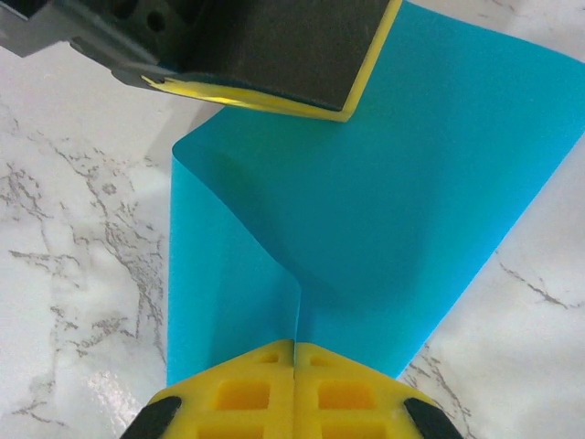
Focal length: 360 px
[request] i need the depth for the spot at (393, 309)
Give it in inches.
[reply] Roughly 4.0 in
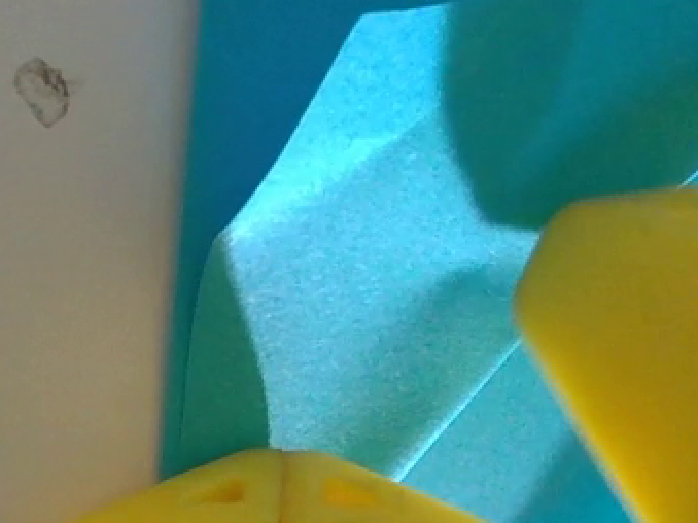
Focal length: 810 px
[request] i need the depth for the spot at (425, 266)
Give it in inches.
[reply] Roughly 3.6 in
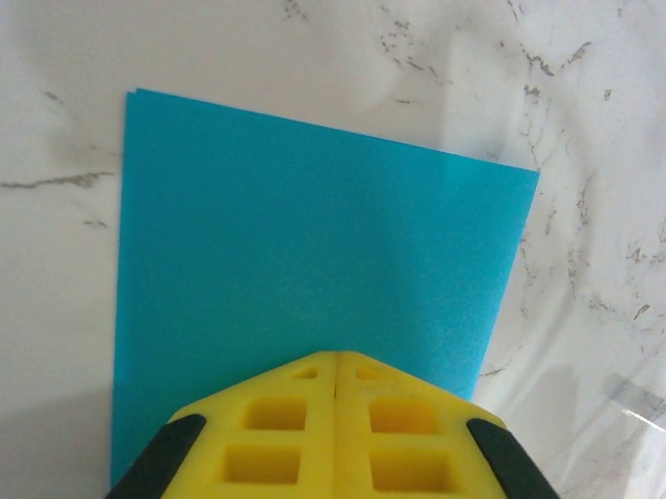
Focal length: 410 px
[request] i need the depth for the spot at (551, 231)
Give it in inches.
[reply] Roughly 5.1 in
